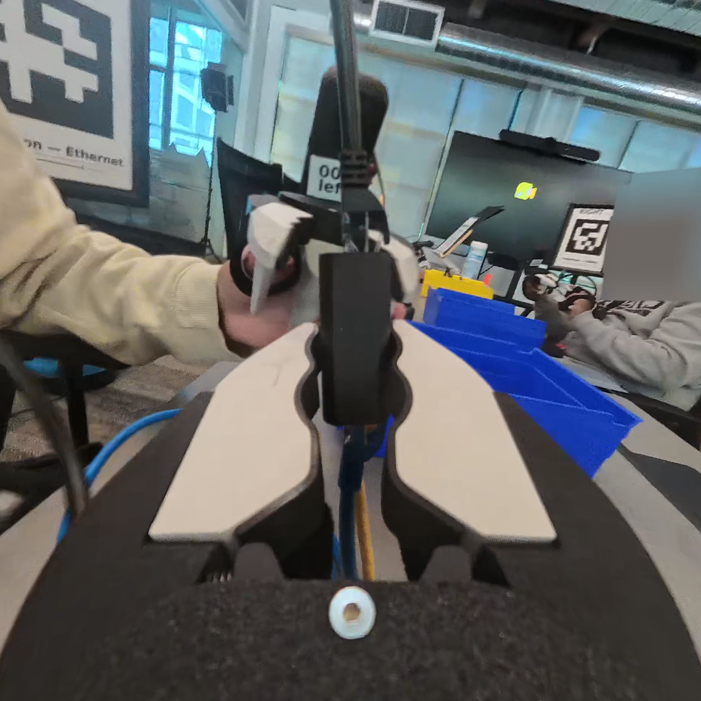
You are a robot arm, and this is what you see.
**Which sits further from the lens, the spot at pixel (283, 290) or the spot at pixel (574, 129)?
[A] the spot at pixel (574, 129)
[B] the spot at pixel (283, 290)**
A

**Identify whichever of the spot at pixel (296, 254) and the spot at pixel (117, 313) lies farther from the camera.
[A] the spot at pixel (296, 254)
[B] the spot at pixel (117, 313)**
B

**Depth of the spot at pixel (627, 528) from the viewer?
[A] 0.063 m
[B] 0.135 m**
A

**How far back is the spot at pixel (572, 108) relative to the spot at pixel (567, 325), as seen by the camera?
[A] 1.962 m
[B] 1.306 m
[C] 2.946 m
[D] 4.425 m**
C

